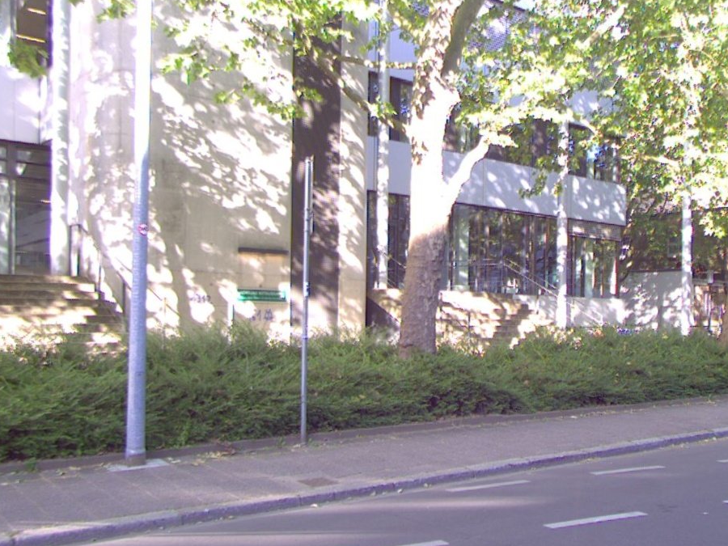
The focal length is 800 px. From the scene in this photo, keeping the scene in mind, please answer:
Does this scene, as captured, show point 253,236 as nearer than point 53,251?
No

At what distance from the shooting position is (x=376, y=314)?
69.1ft

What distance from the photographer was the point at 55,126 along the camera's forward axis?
16.8m

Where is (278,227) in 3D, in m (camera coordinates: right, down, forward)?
(-1.93, -0.99, 18.57)

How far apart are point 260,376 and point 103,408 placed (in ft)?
6.34

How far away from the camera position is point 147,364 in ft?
30.6

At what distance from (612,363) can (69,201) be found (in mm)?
11947

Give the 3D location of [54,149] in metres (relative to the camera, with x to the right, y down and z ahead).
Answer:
(-6.21, -2.39, 16.78)

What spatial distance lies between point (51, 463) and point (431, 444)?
13.3ft

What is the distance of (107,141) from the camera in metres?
17.1

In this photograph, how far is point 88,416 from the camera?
322 inches

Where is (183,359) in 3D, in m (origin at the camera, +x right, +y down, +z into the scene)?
(-2.27, 1.06, 10.25)

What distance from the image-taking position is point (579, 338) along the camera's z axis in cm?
1573

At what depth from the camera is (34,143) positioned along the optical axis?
20462 millimetres

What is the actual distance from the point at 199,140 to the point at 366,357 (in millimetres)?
8440

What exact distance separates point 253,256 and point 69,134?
184 inches

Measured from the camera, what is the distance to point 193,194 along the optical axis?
17.4m

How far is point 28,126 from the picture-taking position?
20196 mm

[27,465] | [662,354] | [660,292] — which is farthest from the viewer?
[660,292]

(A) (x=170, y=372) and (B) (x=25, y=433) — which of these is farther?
(A) (x=170, y=372)

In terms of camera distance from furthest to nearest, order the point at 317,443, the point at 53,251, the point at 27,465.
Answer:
the point at 53,251 > the point at 317,443 > the point at 27,465

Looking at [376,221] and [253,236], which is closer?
[253,236]

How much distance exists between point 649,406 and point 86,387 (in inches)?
361
